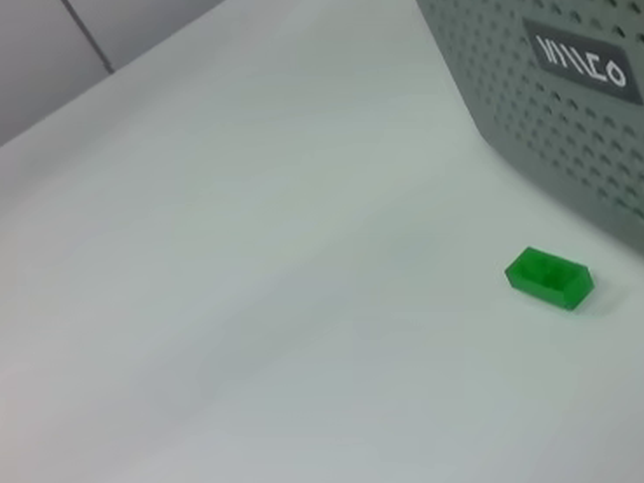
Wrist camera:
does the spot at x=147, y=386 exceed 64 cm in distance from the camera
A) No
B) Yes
A) No
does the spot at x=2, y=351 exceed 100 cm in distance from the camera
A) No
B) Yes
A) No
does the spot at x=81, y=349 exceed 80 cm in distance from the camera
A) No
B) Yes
A) No
